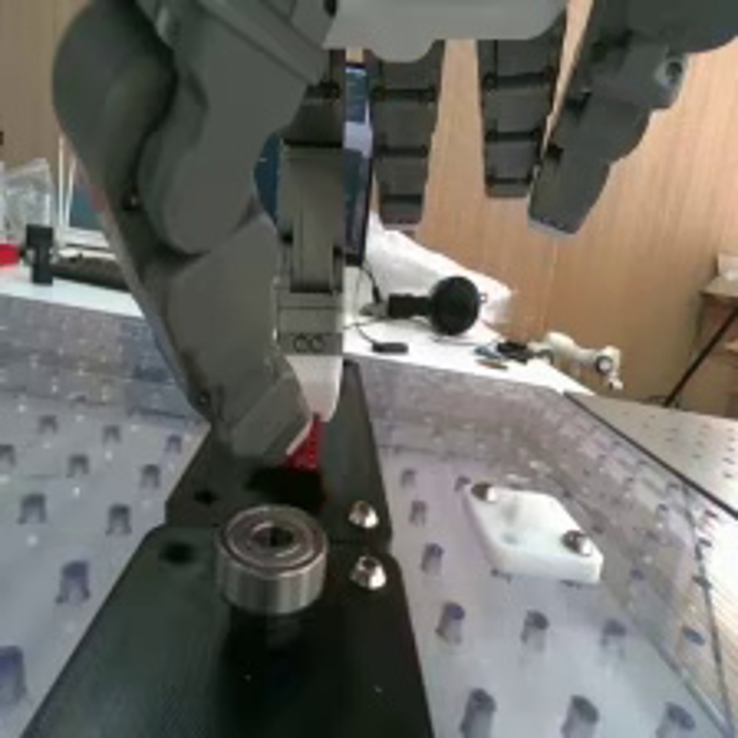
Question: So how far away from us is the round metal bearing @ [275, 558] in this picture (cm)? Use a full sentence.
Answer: The distance from the camera to the round metal bearing @ [275, 558] is 9.4 cm.

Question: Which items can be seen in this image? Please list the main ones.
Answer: Robotic hand, metal bearing, black plates, white block, screws, pegs, screen

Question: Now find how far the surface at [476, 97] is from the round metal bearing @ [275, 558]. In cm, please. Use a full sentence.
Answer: The distance from the round metal bearing @ [275, 558] to the surface at [476, 97] is 269.5 cm.

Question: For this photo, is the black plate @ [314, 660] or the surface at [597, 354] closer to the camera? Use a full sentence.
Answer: Between the black plate @ [314, 660] and the surface at [597, 354], the one closer to the camera is the black plate @ [314, 660].

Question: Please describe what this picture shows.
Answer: A grey robotic hand reaches down over black plates holding a round metal bearing, with a white block on the pegged clear surface to the right and a cluttered white table behind.

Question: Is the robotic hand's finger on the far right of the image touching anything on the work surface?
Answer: No, it is raised

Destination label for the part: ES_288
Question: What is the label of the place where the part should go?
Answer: ES_288

